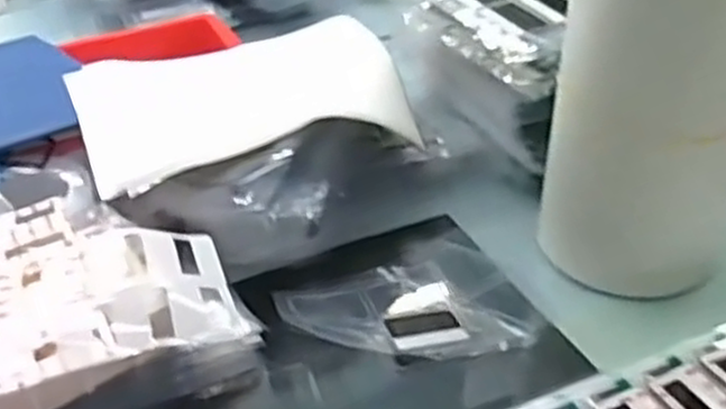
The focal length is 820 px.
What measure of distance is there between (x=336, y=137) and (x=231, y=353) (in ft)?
0.67

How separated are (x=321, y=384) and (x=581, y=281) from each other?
0.714 feet

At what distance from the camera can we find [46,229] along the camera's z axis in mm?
580

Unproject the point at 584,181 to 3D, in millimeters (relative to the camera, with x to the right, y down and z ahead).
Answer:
(159, -18, 627)

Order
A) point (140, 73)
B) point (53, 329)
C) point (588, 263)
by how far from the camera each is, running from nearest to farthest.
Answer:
point (53, 329) → point (588, 263) → point (140, 73)

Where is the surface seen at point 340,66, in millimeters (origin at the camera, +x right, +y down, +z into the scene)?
(-22, -127, 752)

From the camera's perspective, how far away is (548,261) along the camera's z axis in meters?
0.69

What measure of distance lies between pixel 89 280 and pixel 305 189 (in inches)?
7.01

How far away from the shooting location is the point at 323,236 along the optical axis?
0.67 m

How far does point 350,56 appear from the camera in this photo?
761 millimetres

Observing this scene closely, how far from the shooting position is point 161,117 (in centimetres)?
67.9

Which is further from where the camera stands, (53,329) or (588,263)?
(588,263)

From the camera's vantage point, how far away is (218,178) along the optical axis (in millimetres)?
624

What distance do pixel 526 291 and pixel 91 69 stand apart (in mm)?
429

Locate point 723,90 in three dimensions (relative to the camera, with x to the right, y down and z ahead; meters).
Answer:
(0.236, -0.077, 0.572)

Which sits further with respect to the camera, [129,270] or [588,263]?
[588,263]

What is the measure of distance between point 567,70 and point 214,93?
301 mm

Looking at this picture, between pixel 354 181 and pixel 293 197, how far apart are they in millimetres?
90

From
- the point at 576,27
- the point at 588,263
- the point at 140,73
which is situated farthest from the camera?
the point at 140,73

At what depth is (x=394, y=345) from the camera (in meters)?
0.61

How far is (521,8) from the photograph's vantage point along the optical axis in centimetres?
71.4

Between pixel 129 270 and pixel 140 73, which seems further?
pixel 140 73

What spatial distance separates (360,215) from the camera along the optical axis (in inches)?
27.34
